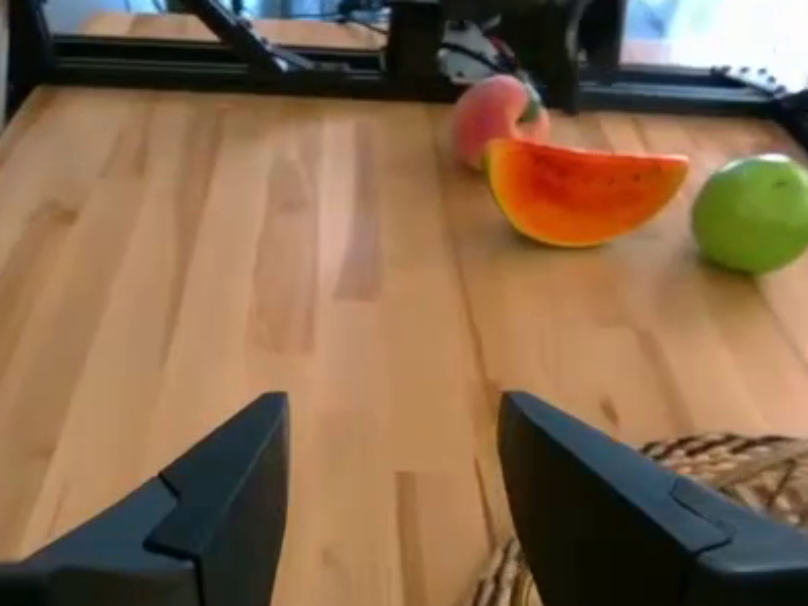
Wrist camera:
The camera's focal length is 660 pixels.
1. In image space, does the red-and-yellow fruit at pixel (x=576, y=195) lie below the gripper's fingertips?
no
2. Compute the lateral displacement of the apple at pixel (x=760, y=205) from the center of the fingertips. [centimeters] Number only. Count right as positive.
+26.2
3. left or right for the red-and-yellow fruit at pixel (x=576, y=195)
right
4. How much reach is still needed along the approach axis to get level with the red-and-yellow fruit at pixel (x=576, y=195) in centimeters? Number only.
36.8
